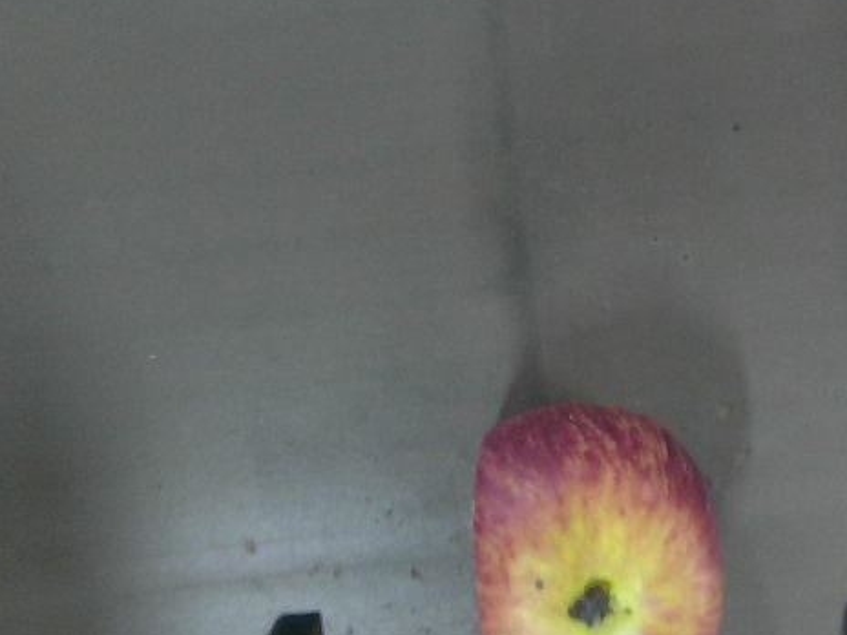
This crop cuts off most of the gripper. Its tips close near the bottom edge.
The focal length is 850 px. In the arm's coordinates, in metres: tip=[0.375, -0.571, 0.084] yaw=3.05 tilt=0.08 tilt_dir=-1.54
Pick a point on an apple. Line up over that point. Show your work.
Apple: pixel (597, 557)
Spot straight below the gripper: (571, 593)
Gap right in the picture ≈ 0.005 m
Gap up in the picture ≈ 0.008 m
Picture right, in the arm's axes = (cos(yaw), sin(yaw)) = (cos(3.05), sin(3.05)) = (-0.996, 0.091)
Picture up, in the arm's axes = (-sin(yaw), cos(yaw)) = (-0.091, -0.996)
Move = gap right × picture right + gap up × picture up = 0.005 × (-0.996, 0.091) + 0.008 × (-0.091, -0.996) = (-0.006, -0.008) m
New position = tip + move = (0.375, -0.571) + (-0.006, -0.008) = (0.369, -0.579) m
Length of the move = √((-0.006)² + (-0.008)²) = 0.010 m
Lined up to begin with (within 0.02 m)? 0.010 < 0.02, so yes
